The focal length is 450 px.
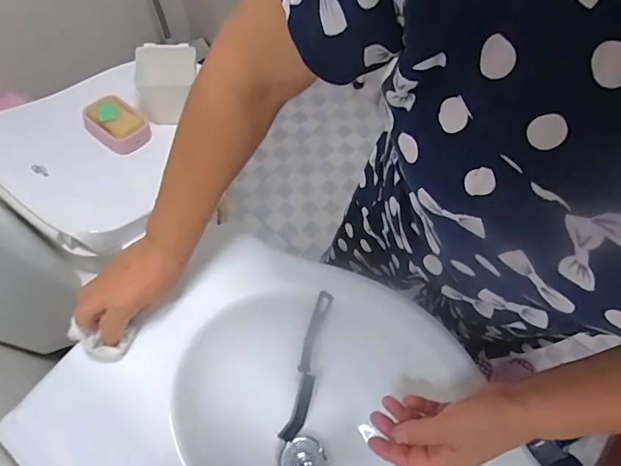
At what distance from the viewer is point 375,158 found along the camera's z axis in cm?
60.6

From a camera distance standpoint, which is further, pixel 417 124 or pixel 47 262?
pixel 47 262

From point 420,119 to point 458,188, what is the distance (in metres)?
0.05

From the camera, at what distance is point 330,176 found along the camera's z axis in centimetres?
145.2

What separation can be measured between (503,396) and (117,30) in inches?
62.60

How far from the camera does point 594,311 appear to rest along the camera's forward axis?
0.29m

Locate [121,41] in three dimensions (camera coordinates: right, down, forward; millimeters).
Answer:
(-642, -651, 1519)

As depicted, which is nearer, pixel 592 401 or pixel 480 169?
pixel 480 169

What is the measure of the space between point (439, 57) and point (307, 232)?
115.6 centimetres

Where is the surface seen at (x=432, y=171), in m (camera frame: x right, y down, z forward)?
(0.079, -0.040, 0.291)

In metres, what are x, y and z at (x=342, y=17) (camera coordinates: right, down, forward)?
(0.017, -0.117, 0.243)

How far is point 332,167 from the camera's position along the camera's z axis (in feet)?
4.77

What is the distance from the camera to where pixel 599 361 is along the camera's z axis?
37.5 centimetres

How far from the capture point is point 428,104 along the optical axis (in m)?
0.28

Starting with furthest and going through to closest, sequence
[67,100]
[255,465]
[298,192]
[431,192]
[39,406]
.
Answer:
[298,192], [67,100], [255,465], [39,406], [431,192]

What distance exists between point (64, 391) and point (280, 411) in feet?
0.85

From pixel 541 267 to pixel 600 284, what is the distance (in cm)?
3.6

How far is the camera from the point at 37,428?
49.9 cm

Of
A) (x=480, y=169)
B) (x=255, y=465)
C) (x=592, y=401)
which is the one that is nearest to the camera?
(x=480, y=169)

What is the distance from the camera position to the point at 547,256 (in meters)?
0.29

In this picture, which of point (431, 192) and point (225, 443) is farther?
point (225, 443)

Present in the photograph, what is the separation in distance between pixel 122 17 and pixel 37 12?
0.26 m

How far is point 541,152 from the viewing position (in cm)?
24.8
